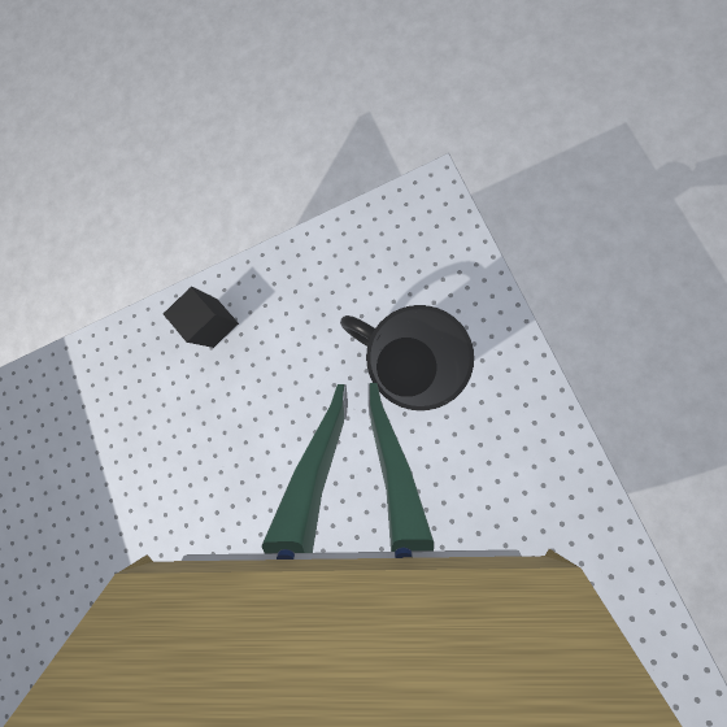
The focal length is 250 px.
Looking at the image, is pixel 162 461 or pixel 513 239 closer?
pixel 162 461

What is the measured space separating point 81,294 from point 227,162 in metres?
0.911

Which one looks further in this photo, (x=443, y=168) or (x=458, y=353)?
(x=443, y=168)

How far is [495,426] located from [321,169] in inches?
50.27

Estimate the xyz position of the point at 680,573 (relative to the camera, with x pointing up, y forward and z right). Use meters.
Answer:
(-0.720, 0.851, 1.090)

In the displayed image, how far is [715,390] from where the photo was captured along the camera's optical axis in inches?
34.80

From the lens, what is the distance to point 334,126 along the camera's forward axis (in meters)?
1.098

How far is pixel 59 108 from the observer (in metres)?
1.244

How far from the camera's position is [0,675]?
29.3cm

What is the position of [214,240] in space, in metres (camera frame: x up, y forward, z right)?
(0.549, 1.109, -0.665)

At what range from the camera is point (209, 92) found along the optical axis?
1.170m

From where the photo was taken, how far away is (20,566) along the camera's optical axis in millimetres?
301

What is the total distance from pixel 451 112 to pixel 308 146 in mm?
628

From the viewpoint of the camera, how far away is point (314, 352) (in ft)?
0.945

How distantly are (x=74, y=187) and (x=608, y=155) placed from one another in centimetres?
237.6

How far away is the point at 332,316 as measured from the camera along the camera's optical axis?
28.9cm

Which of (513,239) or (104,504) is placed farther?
(513,239)
